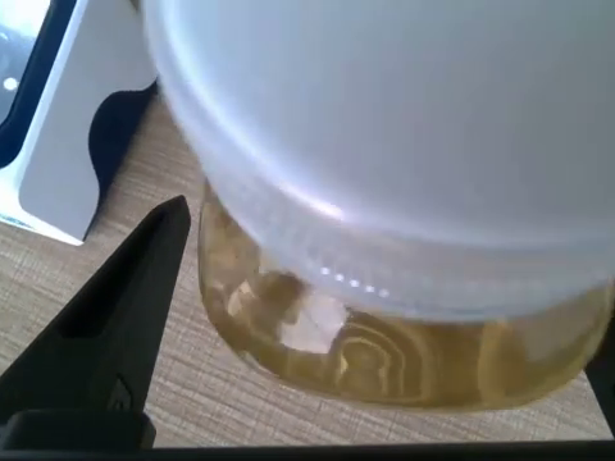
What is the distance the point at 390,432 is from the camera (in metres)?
0.180

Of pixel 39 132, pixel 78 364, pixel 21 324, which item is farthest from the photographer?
pixel 21 324

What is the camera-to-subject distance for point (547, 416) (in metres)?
0.177

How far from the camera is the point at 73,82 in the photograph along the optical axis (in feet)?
0.533

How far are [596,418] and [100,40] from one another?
0.855 ft

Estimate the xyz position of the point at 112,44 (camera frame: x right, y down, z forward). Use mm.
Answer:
(-81, -78, 175)

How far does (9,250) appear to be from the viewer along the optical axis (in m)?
0.210

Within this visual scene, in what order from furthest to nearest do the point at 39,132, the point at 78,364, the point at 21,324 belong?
the point at 21,324, the point at 39,132, the point at 78,364

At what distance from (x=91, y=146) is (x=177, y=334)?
3.62 inches

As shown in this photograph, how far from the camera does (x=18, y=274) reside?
0.207 m

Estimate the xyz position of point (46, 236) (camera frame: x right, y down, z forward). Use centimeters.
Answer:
(-13.0, 0.3, 21.2)

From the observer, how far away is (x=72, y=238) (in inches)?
7.65

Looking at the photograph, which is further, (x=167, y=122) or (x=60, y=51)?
(x=167, y=122)

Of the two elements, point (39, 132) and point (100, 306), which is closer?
point (100, 306)

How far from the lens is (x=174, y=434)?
0.185 m

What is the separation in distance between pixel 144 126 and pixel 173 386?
0.435 ft

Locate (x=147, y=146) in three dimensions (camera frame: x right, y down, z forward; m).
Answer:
(-0.083, -0.044, 0.221)

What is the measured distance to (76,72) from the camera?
0.530 feet

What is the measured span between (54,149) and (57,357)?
0.120 meters

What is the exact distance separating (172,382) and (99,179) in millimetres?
99

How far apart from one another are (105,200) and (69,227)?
0.030 metres

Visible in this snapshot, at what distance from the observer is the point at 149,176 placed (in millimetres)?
217

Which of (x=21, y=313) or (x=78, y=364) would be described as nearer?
(x=78, y=364)
